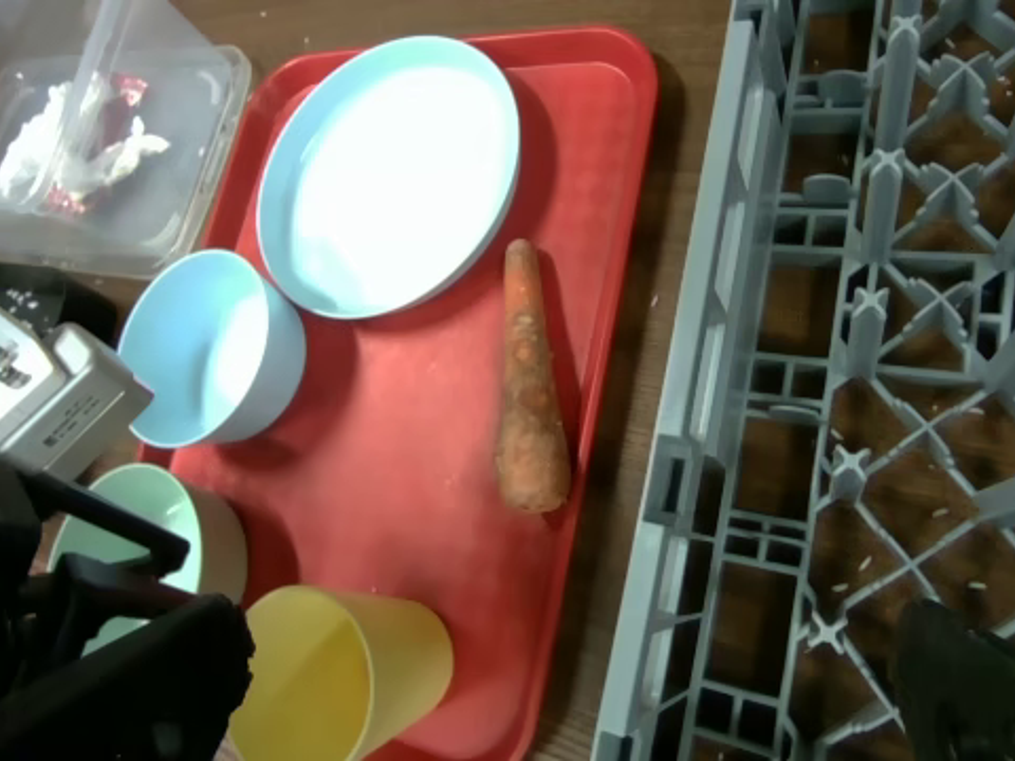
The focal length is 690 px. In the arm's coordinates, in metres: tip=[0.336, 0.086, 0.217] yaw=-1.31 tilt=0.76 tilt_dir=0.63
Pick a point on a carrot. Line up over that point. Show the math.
Carrot: at (533, 447)
Where the gripper would land: (733, 592)
Gap right in the image: about -0.082 m
Gap up in the image: about 0.063 m
Image right, in the arm's axes = (cos(yaw), sin(yaw)) = (cos(-1.31), sin(-1.31)) = (0.258, -0.966)
Image up, in the arm's axes = (-sin(yaw), cos(yaw)) = (0.966, 0.258)
Move = gap right * image right + gap up * image up = -0.082 * (0.258, -0.966) + 0.063 * (0.966, 0.258) = (0.040, 0.095) m
Goal = tip + move = (0.336, 0.086) + (0.040, 0.095) = (0.376, 0.181) m
Distance to move = sqrt(0.040^2 + 0.095^2) = 0.103 m
Already lined up (within 0.02 m)? 0.103 >= 0.02, so no
